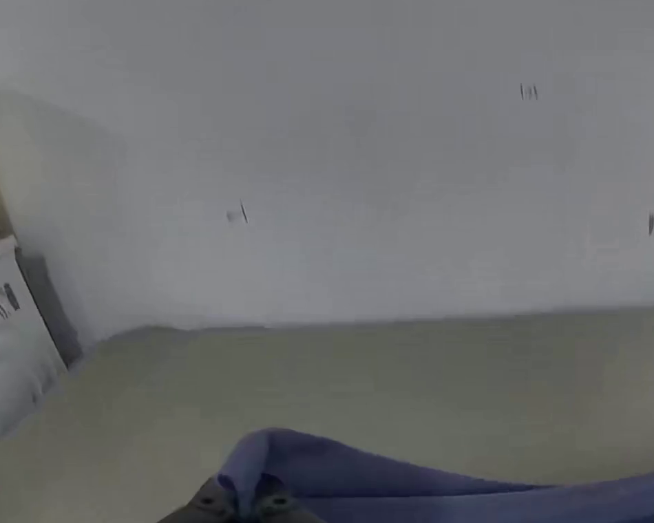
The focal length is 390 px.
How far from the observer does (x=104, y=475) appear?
467 mm

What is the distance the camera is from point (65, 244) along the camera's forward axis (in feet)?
2.942

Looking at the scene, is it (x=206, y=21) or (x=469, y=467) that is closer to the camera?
(x=469, y=467)

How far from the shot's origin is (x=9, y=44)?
0.688 m

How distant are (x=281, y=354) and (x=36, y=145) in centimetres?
82.4

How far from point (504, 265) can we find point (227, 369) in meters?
0.631

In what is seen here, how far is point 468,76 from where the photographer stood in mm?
694

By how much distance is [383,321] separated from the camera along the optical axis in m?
0.851

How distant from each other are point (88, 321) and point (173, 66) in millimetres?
750

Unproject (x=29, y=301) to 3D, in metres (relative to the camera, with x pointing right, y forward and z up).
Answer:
(-0.771, 0.812, -0.083)

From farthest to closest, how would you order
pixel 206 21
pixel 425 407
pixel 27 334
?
pixel 27 334 > pixel 206 21 > pixel 425 407

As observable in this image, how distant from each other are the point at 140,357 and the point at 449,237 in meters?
0.732

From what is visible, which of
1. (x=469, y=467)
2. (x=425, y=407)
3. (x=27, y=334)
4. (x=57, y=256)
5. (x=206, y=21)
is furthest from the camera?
(x=57, y=256)

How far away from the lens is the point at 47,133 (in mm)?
785

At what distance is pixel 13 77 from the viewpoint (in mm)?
726

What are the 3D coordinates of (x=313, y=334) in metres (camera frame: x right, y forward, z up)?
(-0.027, 0.831, -0.155)

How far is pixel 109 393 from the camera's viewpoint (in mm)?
669

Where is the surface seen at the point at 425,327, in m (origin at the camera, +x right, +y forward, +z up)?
(0.209, 0.801, -0.133)

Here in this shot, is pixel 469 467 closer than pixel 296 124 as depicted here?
Yes

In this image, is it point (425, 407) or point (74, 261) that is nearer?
point (425, 407)

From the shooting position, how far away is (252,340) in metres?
0.829

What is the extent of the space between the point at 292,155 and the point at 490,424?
0.606 m

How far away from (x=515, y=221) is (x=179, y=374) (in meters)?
0.771
